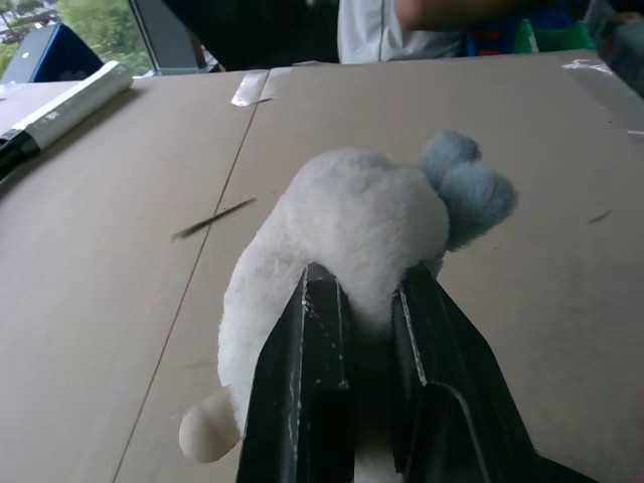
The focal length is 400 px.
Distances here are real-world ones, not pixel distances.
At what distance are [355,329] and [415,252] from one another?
0.02 m

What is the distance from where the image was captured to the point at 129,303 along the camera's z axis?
0.25 metres

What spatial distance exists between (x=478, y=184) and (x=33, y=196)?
0.40m

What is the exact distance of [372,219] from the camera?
7.8cm

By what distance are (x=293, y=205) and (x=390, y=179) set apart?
0.02m

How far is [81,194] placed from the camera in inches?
13.67

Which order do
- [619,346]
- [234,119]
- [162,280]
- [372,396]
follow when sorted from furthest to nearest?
[234,119]
[162,280]
[619,346]
[372,396]

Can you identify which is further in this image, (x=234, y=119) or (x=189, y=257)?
(x=234, y=119)

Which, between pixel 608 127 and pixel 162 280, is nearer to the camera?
pixel 162 280

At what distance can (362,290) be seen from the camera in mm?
76

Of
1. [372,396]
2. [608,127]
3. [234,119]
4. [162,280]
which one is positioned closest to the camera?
[372,396]

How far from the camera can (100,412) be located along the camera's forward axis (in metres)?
0.20

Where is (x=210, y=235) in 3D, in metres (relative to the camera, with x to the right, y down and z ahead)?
(-0.081, -0.007, 0.284)

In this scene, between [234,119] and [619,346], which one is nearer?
[619,346]

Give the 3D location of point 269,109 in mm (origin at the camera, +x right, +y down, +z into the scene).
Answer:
(-58, -147, 420)

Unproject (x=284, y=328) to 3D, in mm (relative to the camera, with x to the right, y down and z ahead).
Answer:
(-7, 14, 70)

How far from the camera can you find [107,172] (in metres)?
0.37

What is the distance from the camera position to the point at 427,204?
0.271 feet

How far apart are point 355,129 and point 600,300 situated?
24.1 centimetres

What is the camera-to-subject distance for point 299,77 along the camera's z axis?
1.575ft

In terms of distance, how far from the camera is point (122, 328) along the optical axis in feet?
0.77
